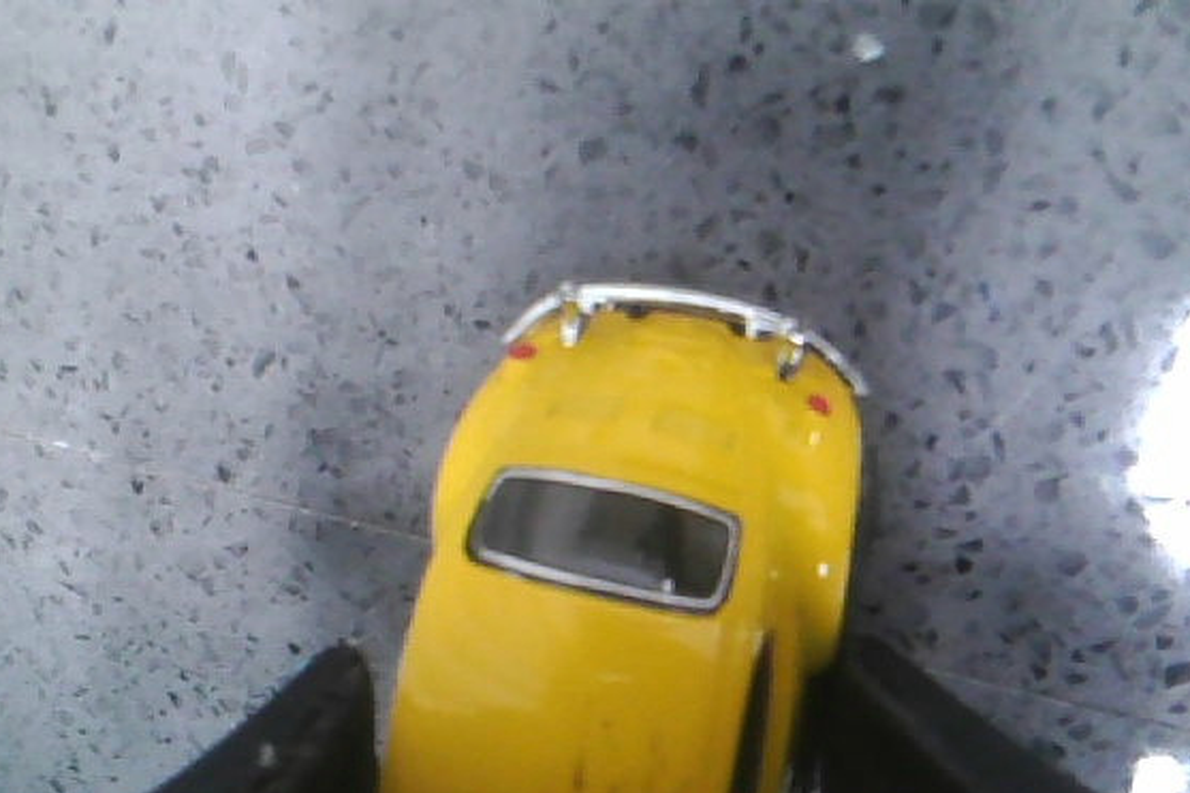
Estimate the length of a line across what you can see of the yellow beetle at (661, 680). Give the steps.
True size ≈ 3.7 cm
Opposite edges: (409, 635), (800, 706)
Size in the image = √((800 − 409)² + (706 − 635)²) = 397 px
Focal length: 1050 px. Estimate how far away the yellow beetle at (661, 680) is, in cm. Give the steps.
Distance from the camera = focal length × true size ÷ size in the image = 1050 × 3.7 ÷ 397 = 9.8 cm
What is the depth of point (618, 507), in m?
0.09
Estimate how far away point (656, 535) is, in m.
0.09
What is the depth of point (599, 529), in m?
0.09
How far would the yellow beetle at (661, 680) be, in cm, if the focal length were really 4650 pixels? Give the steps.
Distance from the camera = focal length × true size ÷ size in the image = 4650 × 3.7 ÷ 397 = 43.3 cm
